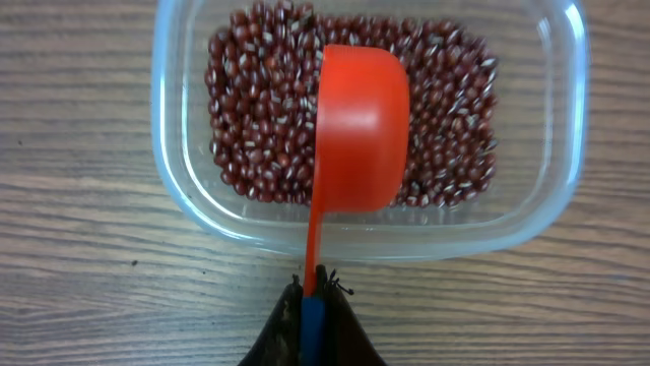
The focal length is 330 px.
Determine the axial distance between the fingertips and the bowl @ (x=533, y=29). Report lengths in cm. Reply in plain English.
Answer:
Roughly 15.0 cm ahead of the tips.
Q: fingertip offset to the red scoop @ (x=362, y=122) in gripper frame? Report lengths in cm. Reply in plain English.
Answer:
The fingertips need to go 1.2 cm to the right, 4.6 cm up and 2.5 cm forward.
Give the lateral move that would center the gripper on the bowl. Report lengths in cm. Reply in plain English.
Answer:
Close to 12.9 cm to the right.
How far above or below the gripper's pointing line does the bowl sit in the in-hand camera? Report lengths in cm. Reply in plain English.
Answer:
Target offset 7.2 cm up.
